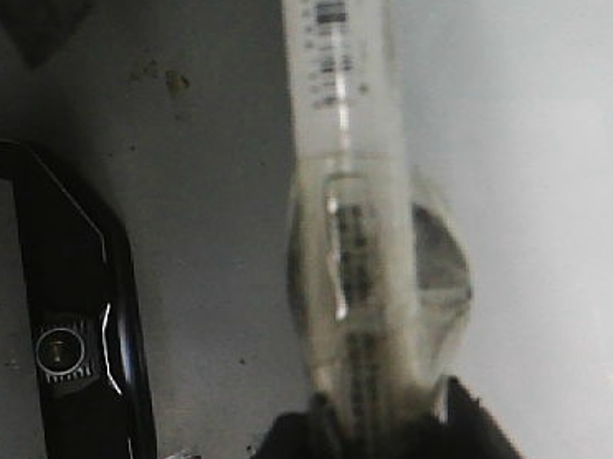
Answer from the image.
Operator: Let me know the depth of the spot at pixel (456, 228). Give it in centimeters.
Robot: roughly 38.7 cm
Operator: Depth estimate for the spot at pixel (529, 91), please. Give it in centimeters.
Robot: roughly 35.2 cm
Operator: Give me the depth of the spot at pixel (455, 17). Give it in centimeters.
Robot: roughly 38.4 cm
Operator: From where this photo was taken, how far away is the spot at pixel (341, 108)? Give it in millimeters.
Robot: roughly 106 mm
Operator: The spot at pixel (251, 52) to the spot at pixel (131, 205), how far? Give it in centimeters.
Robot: roughly 27.4 cm
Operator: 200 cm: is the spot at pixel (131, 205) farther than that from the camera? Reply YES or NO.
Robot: NO
